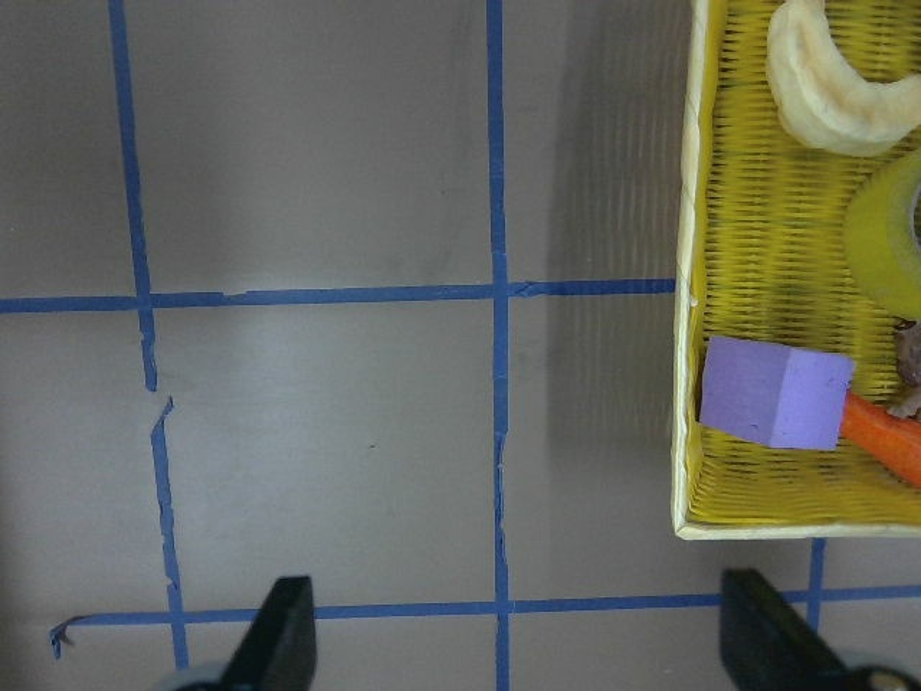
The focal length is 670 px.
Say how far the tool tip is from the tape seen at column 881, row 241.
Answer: approx 365 mm
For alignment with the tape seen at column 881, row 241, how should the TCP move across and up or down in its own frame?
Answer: 241 mm to the right, 93 mm up
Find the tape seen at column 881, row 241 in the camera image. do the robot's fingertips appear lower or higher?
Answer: lower
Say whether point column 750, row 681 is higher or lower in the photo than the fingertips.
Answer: lower
